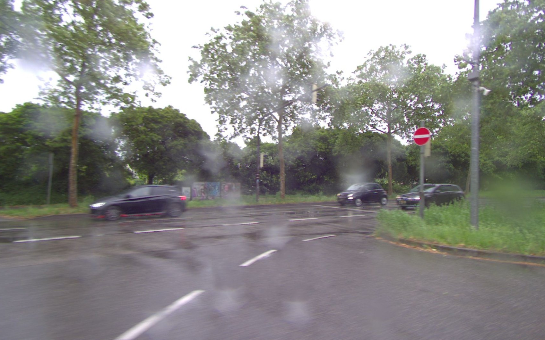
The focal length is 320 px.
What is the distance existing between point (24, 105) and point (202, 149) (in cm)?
1139

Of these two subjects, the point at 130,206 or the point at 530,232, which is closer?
the point at 530,232

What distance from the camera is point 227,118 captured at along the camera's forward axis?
22.0m

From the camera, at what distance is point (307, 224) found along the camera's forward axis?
11.1 metres

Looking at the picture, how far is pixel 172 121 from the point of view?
22263 mm

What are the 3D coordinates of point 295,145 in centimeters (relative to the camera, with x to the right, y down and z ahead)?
(209, -214, 2943)

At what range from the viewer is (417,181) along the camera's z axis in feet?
157

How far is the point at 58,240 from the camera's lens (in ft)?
62.7

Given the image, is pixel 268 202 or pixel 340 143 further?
pixel 340 143

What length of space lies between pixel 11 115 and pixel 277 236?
1830cm

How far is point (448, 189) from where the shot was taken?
10.5 m

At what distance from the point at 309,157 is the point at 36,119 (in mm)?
23644

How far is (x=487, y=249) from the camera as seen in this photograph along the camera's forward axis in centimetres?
676

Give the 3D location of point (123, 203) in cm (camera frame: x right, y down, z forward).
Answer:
(-625, 136, 1295)

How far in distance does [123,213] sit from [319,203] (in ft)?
43.4

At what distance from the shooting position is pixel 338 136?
28629 millimetres

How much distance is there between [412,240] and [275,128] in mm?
17382

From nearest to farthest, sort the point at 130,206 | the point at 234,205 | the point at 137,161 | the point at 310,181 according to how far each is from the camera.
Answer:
1. the point at 130,206
2. the point at 234,205
3. the point at 137,161
4. the point at 310,181

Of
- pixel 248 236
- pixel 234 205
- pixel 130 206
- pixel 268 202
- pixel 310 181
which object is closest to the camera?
pixel 130 206

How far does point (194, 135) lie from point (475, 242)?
19.7 metres

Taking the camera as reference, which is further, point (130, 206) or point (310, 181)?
point (310, 181)

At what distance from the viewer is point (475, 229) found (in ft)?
25.3

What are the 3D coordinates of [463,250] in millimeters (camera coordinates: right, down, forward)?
(4110, 1675, 6921)
